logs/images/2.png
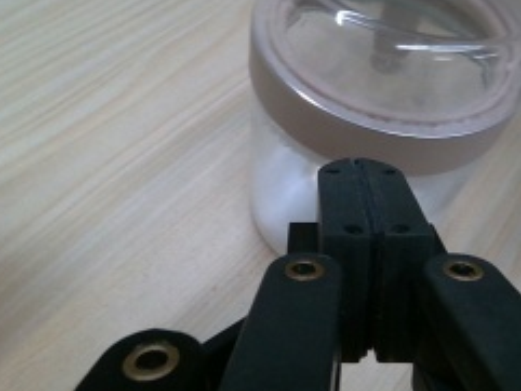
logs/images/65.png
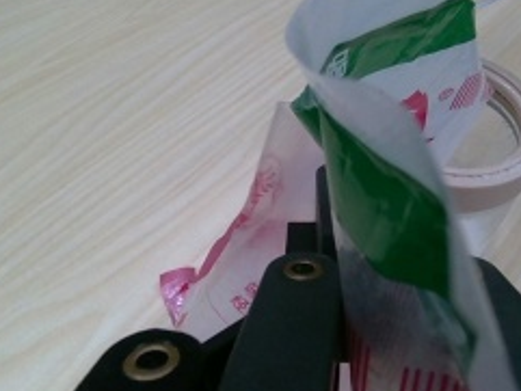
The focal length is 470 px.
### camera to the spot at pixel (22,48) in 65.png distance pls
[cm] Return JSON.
{"estimate_cm": 37}

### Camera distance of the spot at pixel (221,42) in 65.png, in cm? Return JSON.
{"estimate_cm": 37}

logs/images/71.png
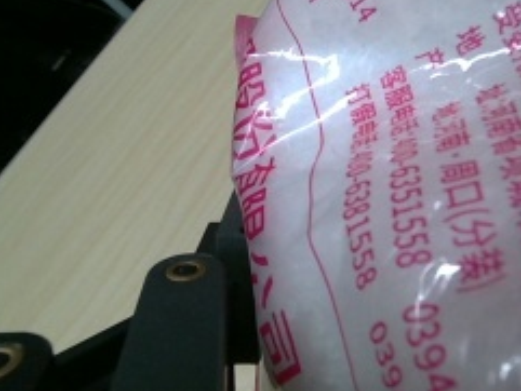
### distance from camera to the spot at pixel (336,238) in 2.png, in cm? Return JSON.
{"estimate_cm": 8}

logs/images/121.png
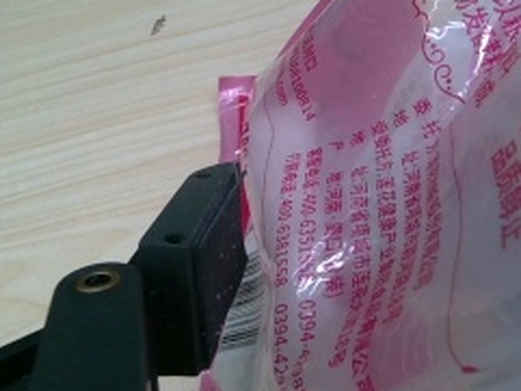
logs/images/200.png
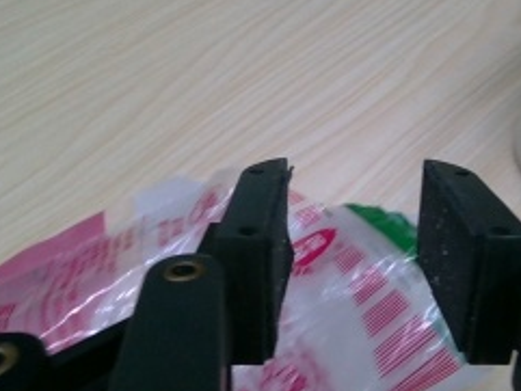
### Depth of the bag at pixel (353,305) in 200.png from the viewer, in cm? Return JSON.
{"estimate_cm": 16}

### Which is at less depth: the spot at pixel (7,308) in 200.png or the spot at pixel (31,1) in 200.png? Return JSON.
{"estimate": "spot at pixel (7,308) in 200.png"}

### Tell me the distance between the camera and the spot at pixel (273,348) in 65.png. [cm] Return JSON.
{"estimate_cm": 6}

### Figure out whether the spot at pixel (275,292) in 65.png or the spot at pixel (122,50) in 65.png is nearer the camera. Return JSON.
{"estimate": "spot at pixel (275,292) in 65.png"}

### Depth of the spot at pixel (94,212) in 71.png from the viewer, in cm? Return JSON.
{"estimate_cm": 35}

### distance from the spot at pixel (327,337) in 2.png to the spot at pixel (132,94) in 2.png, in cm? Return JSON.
{"estimate_cm": 20}

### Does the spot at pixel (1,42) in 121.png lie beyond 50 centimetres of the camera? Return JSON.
{"estimate": false}

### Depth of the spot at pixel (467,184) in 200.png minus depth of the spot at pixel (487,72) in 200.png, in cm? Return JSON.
{"estimate_cm": -17}

